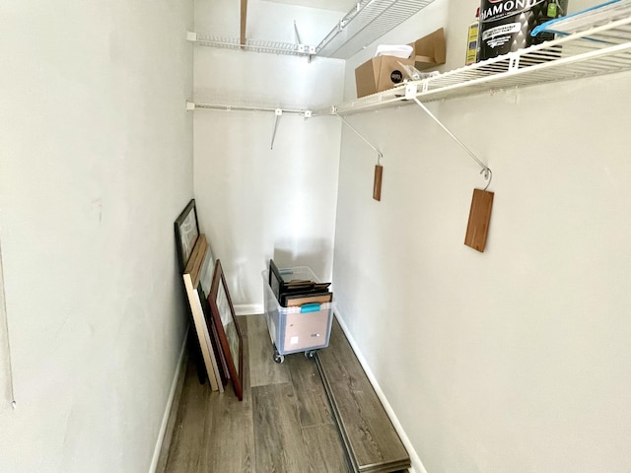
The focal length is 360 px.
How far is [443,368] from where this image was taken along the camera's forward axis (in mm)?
1499

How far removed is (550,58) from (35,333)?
1.22 metres

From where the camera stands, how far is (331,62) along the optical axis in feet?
9.04

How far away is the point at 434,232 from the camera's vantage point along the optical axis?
156cm

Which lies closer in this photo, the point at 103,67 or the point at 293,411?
the point at 103,67

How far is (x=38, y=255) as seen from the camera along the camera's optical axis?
2.16ft

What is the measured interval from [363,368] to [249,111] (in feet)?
6.50

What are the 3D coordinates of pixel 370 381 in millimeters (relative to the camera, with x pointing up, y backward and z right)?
(-908, -2270, 342)

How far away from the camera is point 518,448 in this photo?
3.63ft

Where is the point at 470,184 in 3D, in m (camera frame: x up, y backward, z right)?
(0.19, -1.32, 0.56)

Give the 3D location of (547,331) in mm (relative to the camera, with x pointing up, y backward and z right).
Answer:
(-260, -992, 634)

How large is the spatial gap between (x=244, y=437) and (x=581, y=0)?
216 centimetres

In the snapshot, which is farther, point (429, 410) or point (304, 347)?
point (304, 347)

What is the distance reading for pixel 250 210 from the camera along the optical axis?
2.88 m

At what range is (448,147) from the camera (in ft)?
4.79

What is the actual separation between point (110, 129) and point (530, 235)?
1.23 meters

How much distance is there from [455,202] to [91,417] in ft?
4.44

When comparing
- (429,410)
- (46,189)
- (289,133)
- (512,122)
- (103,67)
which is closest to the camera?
(46,189)

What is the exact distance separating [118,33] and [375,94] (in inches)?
35.8

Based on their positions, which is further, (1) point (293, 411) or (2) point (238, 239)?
(2) point (238, 239)

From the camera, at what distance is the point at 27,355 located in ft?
2.05

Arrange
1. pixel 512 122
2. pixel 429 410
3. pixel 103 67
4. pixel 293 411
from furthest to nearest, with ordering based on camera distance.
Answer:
1. pixel 293 411
2. pixel 429 410
3. pixel 512 122
4. pixel 103 67

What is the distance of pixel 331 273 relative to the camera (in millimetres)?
3166
